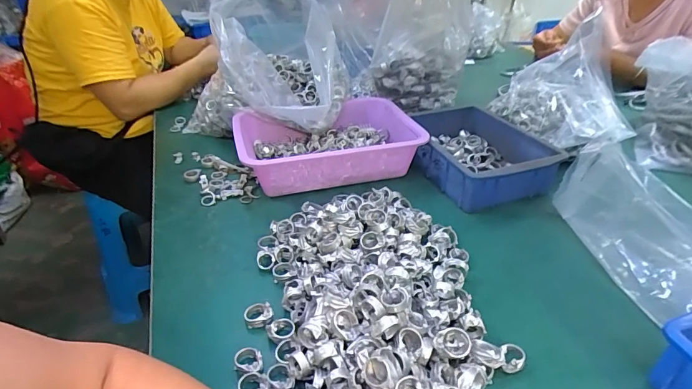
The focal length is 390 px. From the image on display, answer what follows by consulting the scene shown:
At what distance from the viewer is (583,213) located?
559mm

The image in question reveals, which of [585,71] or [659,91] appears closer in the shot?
[585,71]

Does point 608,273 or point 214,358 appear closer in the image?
point 214,358

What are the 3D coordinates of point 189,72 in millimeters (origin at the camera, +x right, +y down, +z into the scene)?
(-369, -288, 923)

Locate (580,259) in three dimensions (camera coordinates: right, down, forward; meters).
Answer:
(0.301, 0.083, 0.502)

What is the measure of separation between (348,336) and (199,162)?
474 millimetres

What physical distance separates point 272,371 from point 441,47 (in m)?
0.66

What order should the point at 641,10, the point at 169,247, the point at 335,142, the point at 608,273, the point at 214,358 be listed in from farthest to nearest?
the point at 641,10, the point at 335,142, the point at 169,247, the point at 608,273, the point at 214,358

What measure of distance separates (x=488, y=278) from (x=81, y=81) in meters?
0.90

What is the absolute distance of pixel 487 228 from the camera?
55.7cm

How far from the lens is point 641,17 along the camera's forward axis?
1091mm

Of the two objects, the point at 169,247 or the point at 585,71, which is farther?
the point at 585,71

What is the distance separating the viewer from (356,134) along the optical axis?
69.7 cm

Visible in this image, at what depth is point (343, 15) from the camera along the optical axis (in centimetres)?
92.7

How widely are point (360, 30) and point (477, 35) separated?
548mm

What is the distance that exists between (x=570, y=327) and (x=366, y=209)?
0.26 metres

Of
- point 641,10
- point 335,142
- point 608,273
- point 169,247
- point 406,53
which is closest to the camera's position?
point 608,273

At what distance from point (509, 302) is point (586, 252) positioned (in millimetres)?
154

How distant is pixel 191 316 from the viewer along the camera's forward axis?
429mm

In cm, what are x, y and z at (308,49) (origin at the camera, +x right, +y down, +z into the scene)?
(-6.2, -24.4, 65.8)

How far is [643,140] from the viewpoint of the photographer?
29.53 inches

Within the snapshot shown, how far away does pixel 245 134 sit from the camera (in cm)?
71.6

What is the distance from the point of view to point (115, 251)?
3.890 feet
